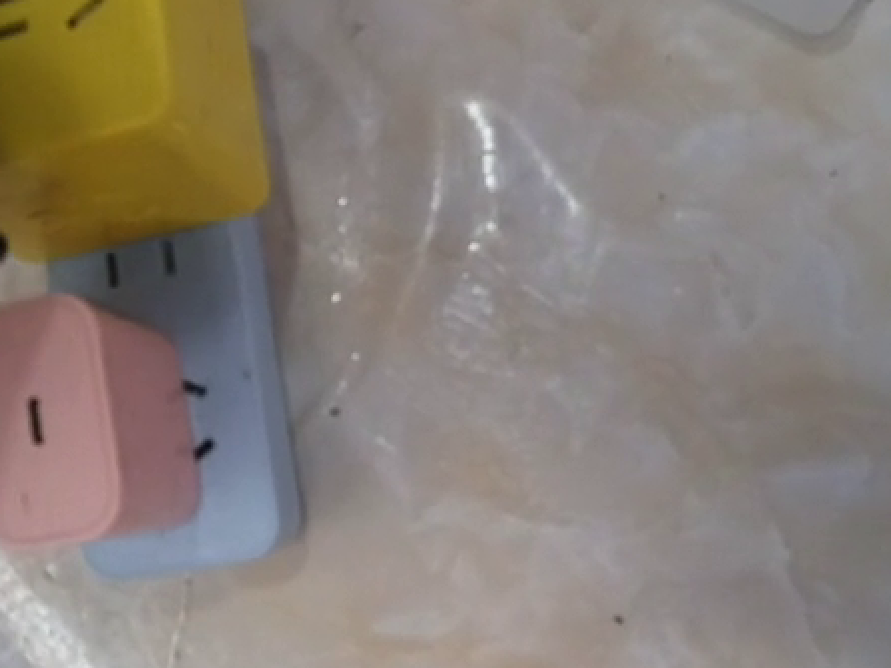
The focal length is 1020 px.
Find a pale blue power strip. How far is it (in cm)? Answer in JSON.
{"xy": [193, 285], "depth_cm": 21.0}
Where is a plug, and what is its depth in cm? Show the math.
Location: (77, 422)
Opposite edges: (58, 296), (95, 538)
Apparent size = √((95 − 58)² + (538 − 296)²) = 245 px
Real size ≈ 4.1 cm
Depth = focal length × real size ÷ apparent size = 1020 × 4.1 ÷ 245 = 17.1 cm
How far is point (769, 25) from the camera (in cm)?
23.9
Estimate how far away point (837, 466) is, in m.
0.221
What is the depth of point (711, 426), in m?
0.224
